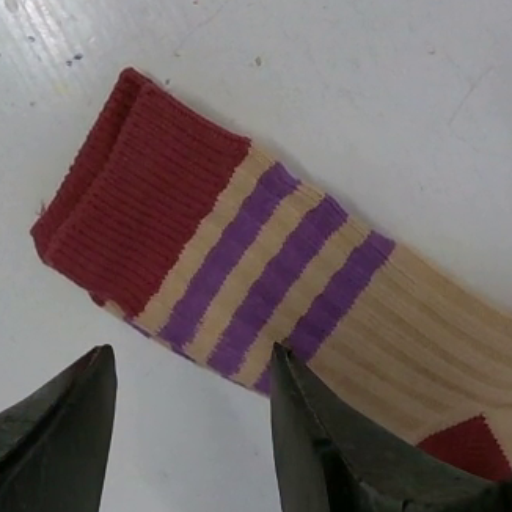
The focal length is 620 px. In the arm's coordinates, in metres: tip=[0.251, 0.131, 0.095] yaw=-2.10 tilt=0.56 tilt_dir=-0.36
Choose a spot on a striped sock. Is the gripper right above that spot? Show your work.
Striped sock: at (187, 231)
Where the gripper would land: (222, 267)
Error right in the image ≈ -0.012 m
Error up in the image ≈ 0.013 m
Image right, in the arm's axes = (cos(yaw), sin(yaw)) = (cos(-2.10), sin(-2.10)) = (-0.505, -0.863)
Image up, in the arm's axes = (-sin(yaw), cos(yaw)) = (0.863, -0.505)
Move = error right · image right + error up · image up = -0.012 · (-0.505, -0.863) + 0.013 · (0.863, -0.505) = (0.017, 0.004) m
New position = tip + move = (0.251, 0.131) + (0.017, 0.004) = (0.268, 0.135) m
Distance to move = √(0.017² + 0.004²) = 0.017 m
Lined up (within 0.02 m)? 0.017 < 0.02, so yes
